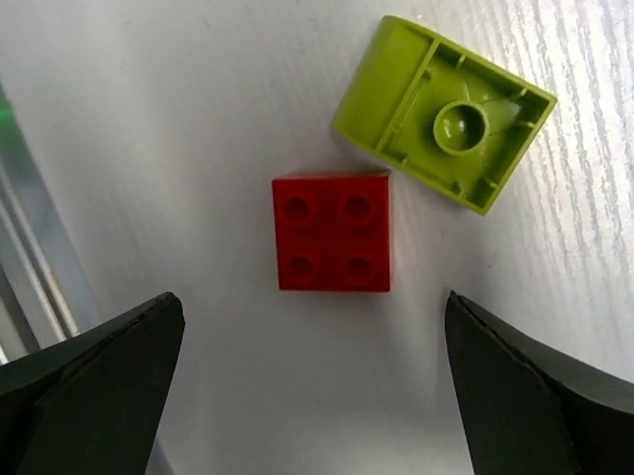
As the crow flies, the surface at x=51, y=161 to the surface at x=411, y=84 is 124 millimetres.
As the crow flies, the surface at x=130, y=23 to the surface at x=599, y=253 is 155 millimetres.
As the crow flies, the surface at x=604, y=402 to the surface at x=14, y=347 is 202 millimetres.
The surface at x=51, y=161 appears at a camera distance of 169 millimetres.
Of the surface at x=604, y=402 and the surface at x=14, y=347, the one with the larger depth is the surface at x=14, y=347.
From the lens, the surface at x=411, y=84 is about 116 millimetres away.
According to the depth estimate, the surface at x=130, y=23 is 152 millimetres from the camera.
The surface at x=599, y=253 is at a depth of 136 millimetres.
